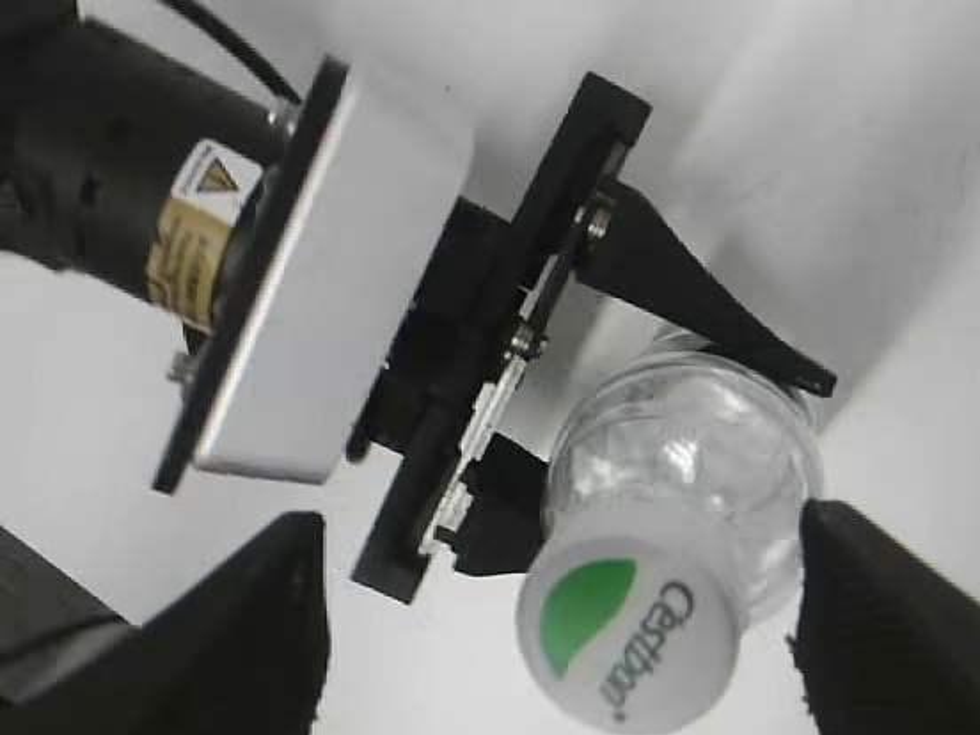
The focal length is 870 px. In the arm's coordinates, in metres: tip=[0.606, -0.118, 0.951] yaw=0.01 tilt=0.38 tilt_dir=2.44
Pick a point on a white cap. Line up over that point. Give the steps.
White cap: at (625, 632)
Where the gripper would land: (563, 575)
Gap right in the picture ≈ 0.010 m
Gap up in the picture ≈ -0.006 m
Picture right, in the arm's axes = (cos(yaw), sin(yaw)) = (cos(0.01), sin(0.01)) = (1.000, 0.010)
Picture up, in the arm's axes = (-sin(yaw), cos(yaw)) = (-0.010, 1.000)
Move = gap right × picture right + gap up × picture up = 0.010 × (1.000, 0.010) + (-0.006) × (-0.010, 1.000) = (0.010, -0.006) m
Target = tip + move = (0.606, -0.118) + (0.010, -0.006) = (0.616, -0.124) m
Distance to move = √(0.010² + (-0.006)²) = 0.012 m
Lined up to begin with (within 0.02 m)? 0.012 < 0.02, so yes
